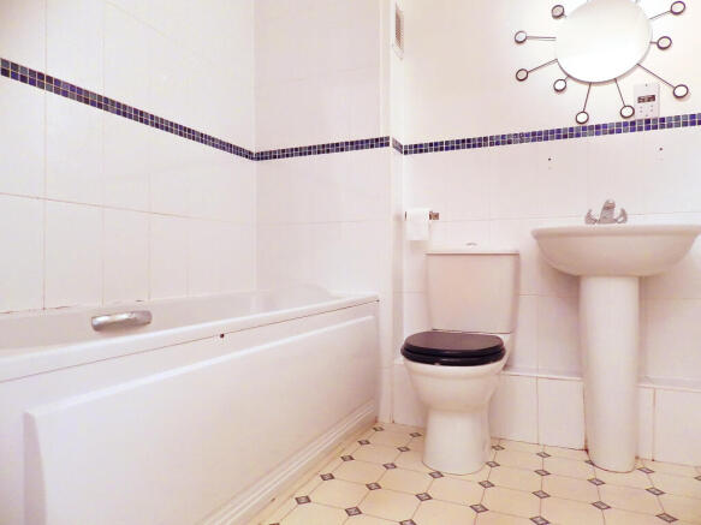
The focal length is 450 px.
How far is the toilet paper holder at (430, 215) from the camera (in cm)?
212.7
